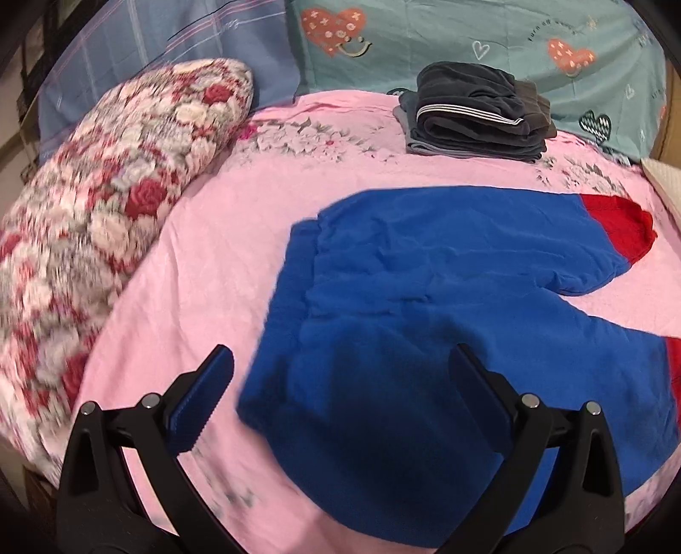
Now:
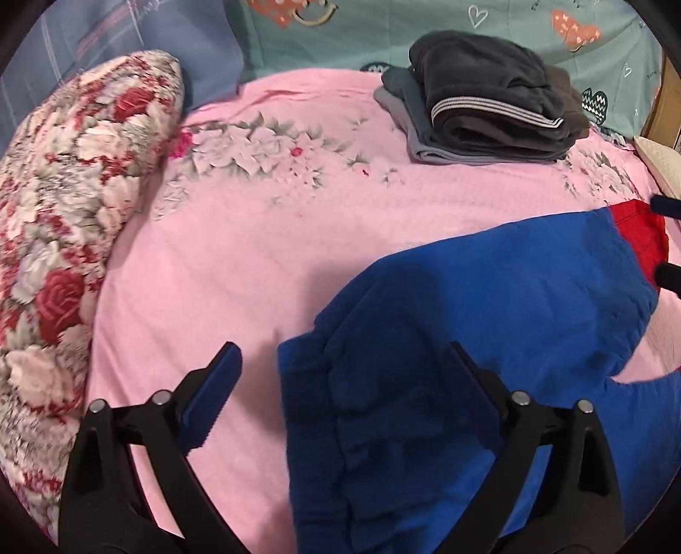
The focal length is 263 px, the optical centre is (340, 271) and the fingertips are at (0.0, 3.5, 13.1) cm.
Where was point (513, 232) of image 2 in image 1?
[469, 192]
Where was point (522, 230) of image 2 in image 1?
[477, 192]
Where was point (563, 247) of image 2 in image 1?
[519, 210]
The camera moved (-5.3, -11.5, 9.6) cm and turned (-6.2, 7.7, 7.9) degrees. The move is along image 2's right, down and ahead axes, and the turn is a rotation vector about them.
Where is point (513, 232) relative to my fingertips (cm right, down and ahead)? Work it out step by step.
Same point in image 1: (469, 192)
Lens distortion: too large to triangulate
Depth by eye ≈ 19.7 cm
Right of the camera ≈ 15.6 cm
Down from the camera ≈ -3.5 cm
From the fingertips = (right, down, depth) - fingertips = (15.6, -3.5, 19.7) - (0.0, 3.5, 13.1) = (15.6, -7.0, 6.6) cm
Is that point where the fingertips would close? no
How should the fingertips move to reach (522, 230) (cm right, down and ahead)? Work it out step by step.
Same point in image 1: (477, 192)
Lens distortion: too large to triangulate
Depth by eye ≈ 19.9 cm
Right of the camera ≈ 16.9 cm
Down from the camera ≈ -3.7 cm
From the fingertips = (right, down, depth) - fingertips = (16.9, -3.7, 19.9) - (0.0, 3.5, 13.1) = (16.9, -7.2, 6.8) cm
Is that point where the fingertips would close? no
